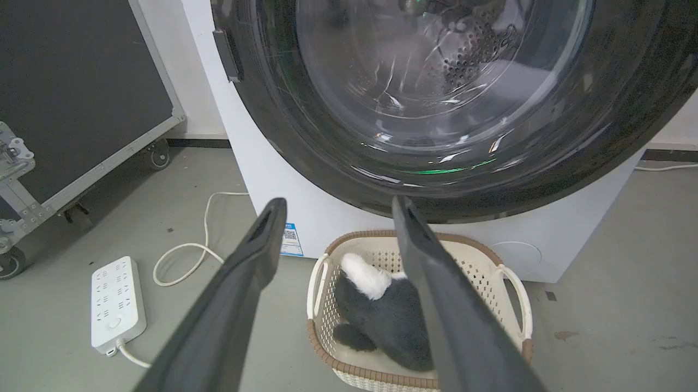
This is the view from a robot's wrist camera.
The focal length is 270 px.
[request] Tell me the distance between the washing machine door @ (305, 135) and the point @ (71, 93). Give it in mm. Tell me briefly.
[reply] It's about 807 millimetres.
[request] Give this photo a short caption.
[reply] Gripper above a basket by a washing machine
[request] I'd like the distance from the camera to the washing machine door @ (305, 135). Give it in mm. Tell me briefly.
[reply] That's 375 millimetres.
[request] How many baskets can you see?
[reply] There is one basket.
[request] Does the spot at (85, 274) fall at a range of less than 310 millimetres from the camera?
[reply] no
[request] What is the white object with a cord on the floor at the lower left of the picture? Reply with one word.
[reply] Powerstrip
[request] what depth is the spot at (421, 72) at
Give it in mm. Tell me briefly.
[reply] Approximately 359 millimetres.
